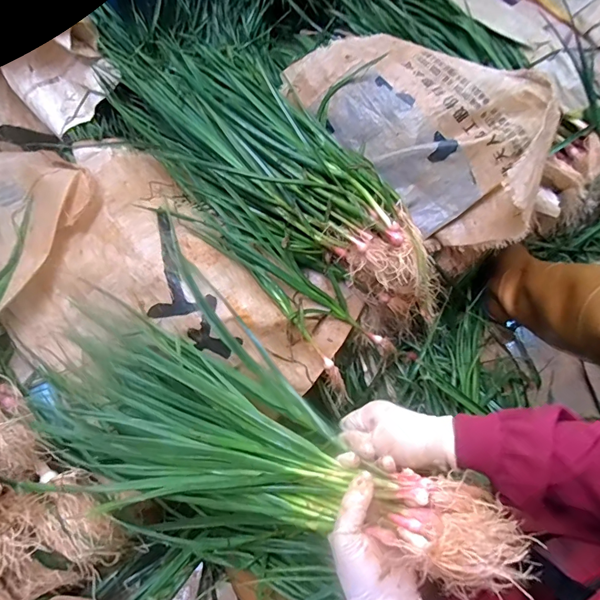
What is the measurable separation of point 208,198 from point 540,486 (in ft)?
1.792

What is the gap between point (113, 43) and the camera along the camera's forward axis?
0.731 meters

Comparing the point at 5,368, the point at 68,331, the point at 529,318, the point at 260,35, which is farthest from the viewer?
the point at 260,35

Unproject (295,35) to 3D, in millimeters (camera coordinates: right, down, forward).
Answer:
(-10, -522, 822)

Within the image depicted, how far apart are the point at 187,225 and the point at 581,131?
74.4 cm

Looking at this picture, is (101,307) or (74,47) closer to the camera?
(101,307)

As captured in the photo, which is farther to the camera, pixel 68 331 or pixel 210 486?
pixel 68 331

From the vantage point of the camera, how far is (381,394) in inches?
29.05

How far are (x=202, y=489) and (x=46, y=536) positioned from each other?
0.224m

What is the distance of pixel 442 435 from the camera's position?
0.402 m

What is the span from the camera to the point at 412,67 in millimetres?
663

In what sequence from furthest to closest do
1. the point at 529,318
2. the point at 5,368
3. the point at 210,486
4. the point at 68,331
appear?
the point at 529,318, the point at 68,331, the point at 5,368, the point at 210,486

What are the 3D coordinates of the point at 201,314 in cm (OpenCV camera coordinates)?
(-12.9, 2.0, 54.3)

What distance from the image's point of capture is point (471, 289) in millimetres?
795

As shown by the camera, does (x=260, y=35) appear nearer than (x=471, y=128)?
No

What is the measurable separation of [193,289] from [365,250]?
0.820ft

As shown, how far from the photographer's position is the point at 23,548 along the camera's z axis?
0.473 metres

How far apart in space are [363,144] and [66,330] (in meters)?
0.536

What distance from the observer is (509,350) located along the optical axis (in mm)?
800

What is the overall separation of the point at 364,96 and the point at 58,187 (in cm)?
49.3

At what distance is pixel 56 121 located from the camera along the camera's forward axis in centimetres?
75.2

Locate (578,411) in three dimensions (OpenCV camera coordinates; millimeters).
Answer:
(501, 201, 747)

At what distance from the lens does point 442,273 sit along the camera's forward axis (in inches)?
28.50
